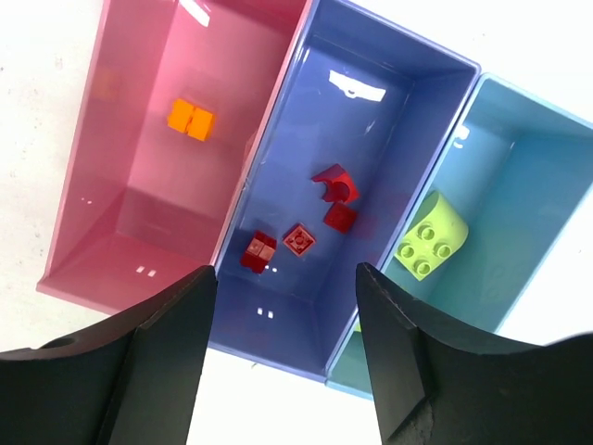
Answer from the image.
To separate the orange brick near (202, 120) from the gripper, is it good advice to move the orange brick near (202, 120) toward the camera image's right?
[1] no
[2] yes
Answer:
1
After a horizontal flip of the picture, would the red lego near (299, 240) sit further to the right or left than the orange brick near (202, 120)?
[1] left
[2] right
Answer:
1
